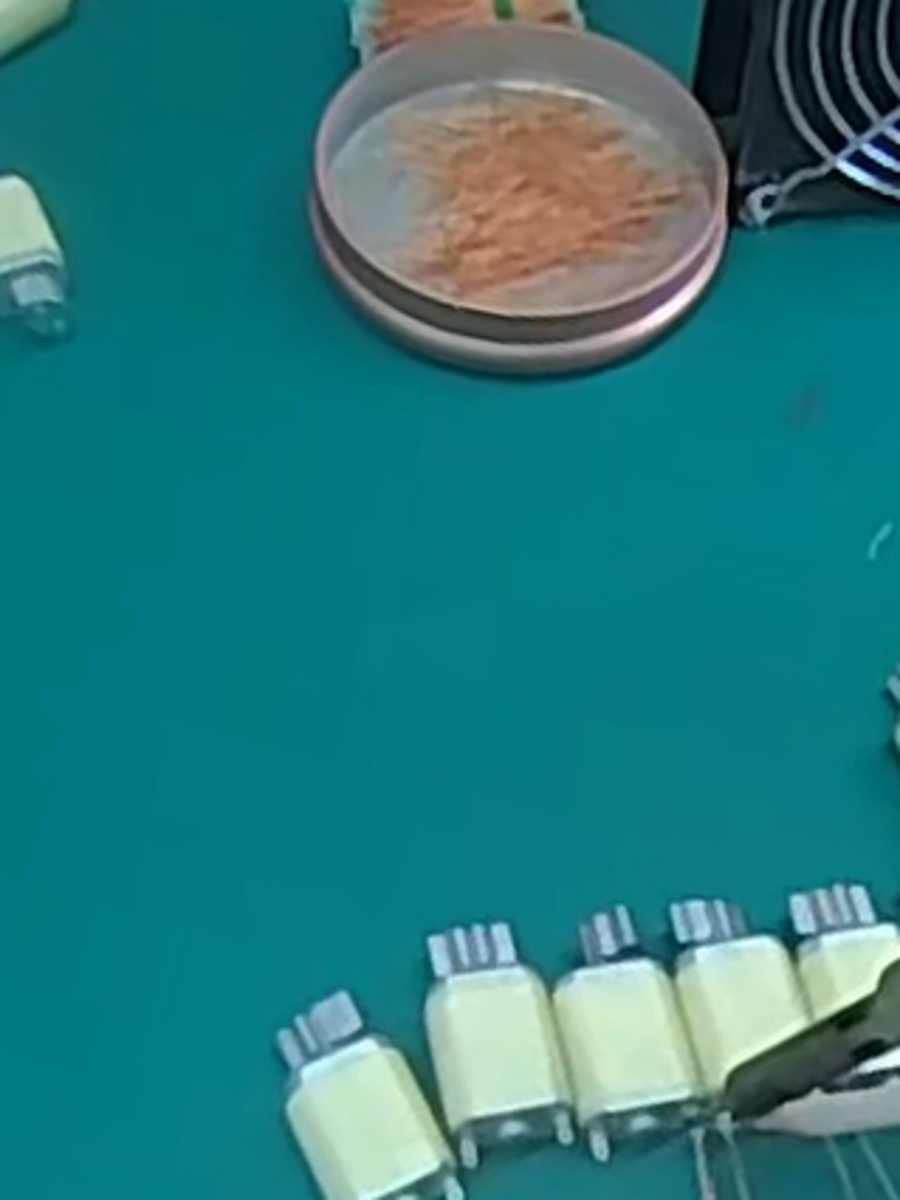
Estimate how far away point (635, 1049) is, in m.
0.316
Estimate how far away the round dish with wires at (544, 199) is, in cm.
43.0
